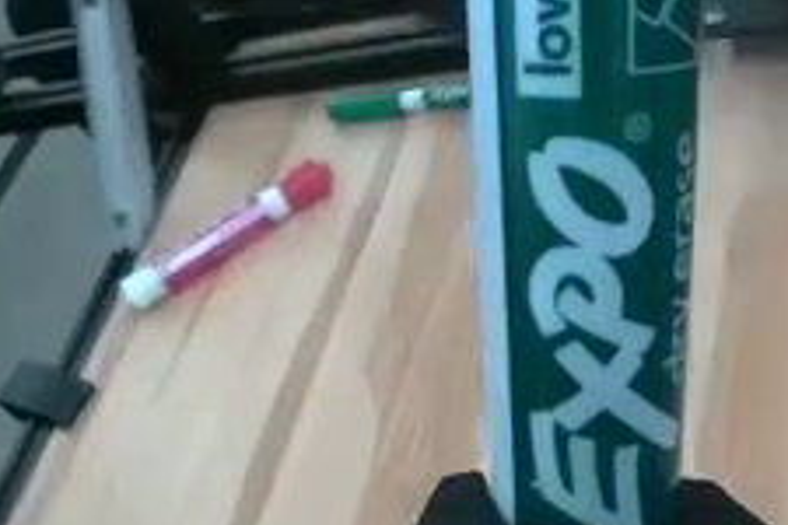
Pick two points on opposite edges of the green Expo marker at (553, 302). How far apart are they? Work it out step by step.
Actual size ≈ 1.5 cm
Edges: (481, 302), (684, 302)
Apparent size = 684 − 481 = 203 px
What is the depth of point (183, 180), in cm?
63.4
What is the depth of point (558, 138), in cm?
7.9
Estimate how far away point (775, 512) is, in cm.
38.4
